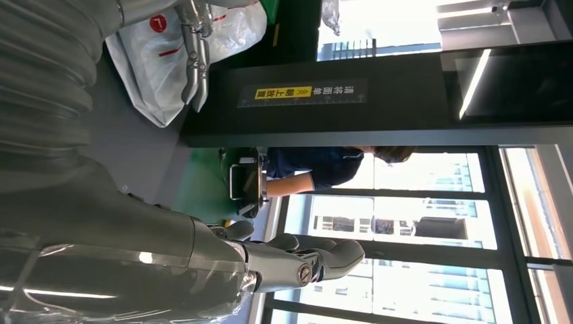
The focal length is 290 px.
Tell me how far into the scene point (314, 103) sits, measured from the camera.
~43 cm
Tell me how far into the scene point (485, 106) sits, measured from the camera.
~37 cm
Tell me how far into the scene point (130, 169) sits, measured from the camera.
~36 cm
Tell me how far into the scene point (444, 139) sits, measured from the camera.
~38 cm
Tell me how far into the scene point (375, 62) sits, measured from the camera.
~44 cm
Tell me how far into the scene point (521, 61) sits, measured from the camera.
~39 cm
